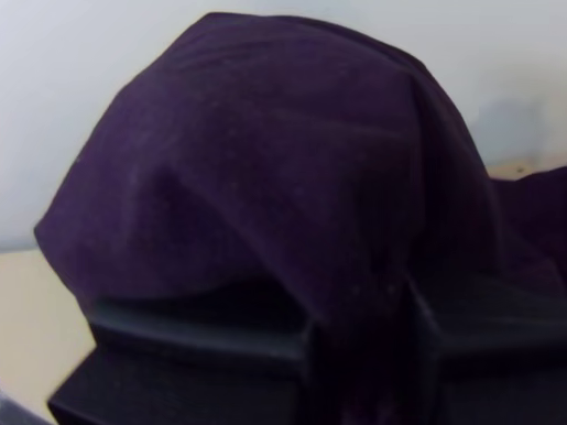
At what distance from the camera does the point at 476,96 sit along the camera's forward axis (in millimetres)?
480

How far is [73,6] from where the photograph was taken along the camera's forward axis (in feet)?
1.098

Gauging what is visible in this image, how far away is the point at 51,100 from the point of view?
1.416ft

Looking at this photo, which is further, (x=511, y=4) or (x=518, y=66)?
(x=518, y=66)

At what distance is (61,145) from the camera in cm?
49.4

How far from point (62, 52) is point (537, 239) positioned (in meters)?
0.552

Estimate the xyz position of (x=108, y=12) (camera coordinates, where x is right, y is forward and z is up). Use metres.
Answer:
(-0.211, 0.350, 0.207)

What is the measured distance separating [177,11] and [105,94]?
0.501 feet

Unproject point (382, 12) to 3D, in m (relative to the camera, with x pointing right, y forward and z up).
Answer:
(0.106, 0.375, 0.226)

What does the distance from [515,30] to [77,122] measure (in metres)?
0.618

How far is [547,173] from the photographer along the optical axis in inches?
11.89

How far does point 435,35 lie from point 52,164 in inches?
23.35

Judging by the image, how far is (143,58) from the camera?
1.324ft

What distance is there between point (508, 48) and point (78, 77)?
57.7 cm

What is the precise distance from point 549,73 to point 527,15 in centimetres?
12.8

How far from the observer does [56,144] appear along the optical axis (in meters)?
0.492

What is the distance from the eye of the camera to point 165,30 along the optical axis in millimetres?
378

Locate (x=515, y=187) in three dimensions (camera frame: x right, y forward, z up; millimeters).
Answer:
(222, 315, 19)

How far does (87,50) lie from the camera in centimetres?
38.3
